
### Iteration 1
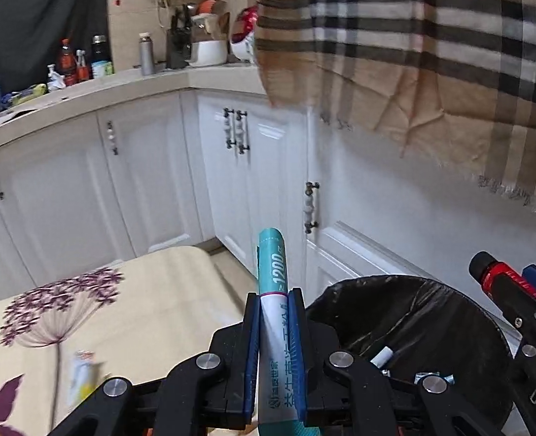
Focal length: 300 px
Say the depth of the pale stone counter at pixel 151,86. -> roughly 34.2 inches
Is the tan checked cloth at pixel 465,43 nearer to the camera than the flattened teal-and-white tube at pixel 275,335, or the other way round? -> the flattened teal-and-white tube
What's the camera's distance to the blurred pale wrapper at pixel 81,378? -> roughly 7.0 inches

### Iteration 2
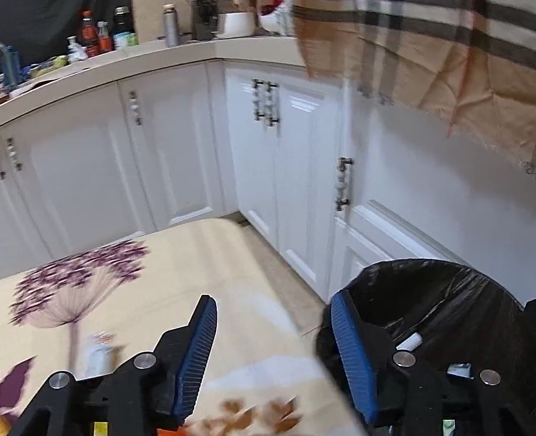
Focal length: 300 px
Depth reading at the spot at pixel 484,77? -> roughly 9.3 inches
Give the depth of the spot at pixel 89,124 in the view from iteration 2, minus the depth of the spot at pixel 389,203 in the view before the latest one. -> 13.3 inches
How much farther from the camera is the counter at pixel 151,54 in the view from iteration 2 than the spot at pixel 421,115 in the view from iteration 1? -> 18.9 inches
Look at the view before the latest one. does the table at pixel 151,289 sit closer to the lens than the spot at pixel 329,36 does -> yes
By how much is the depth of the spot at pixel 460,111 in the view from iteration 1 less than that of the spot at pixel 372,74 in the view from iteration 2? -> 4.3 inches
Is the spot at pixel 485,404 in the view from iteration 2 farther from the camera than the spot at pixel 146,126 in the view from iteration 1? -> no
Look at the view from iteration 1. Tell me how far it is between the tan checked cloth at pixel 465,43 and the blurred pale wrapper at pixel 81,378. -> roughly 18.3 inches
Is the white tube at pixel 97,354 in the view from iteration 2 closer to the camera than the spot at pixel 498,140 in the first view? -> yes
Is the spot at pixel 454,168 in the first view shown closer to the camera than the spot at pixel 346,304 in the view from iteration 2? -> no
